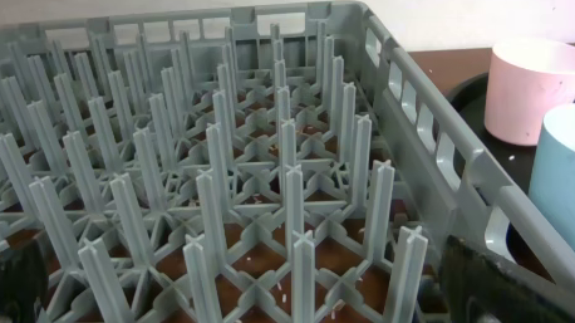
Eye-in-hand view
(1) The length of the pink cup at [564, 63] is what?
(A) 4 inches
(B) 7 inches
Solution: A
